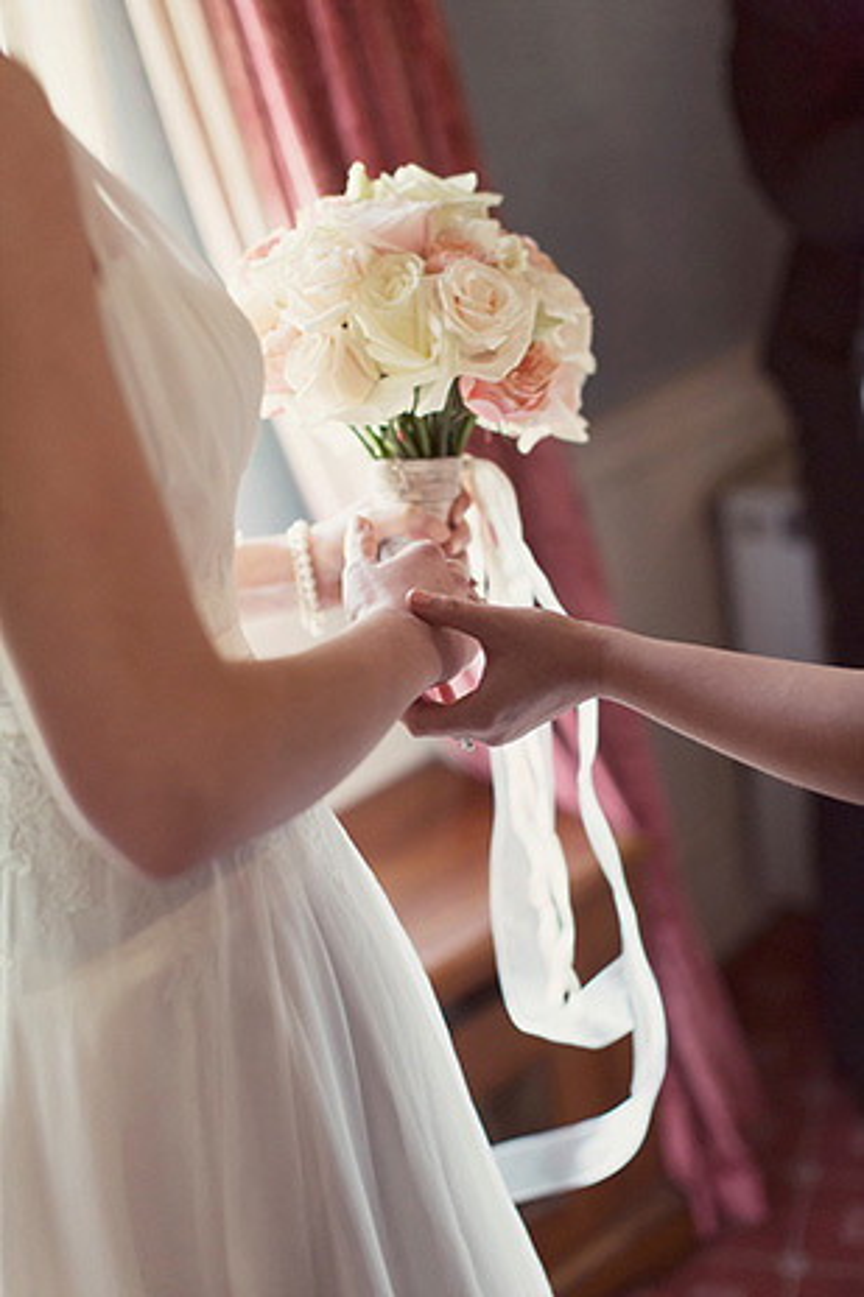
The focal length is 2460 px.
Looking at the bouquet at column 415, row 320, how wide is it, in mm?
roughly 218 mm
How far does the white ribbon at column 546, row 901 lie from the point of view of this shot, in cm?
roughly 166.2 cm
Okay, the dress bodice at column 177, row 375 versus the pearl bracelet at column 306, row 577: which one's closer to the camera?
the dress bodice
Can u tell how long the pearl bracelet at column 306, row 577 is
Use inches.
roughly 2.9 in
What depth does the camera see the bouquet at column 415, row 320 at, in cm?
roughly 145.3 cm
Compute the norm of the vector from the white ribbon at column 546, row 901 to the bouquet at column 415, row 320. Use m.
roughly 0.430 m
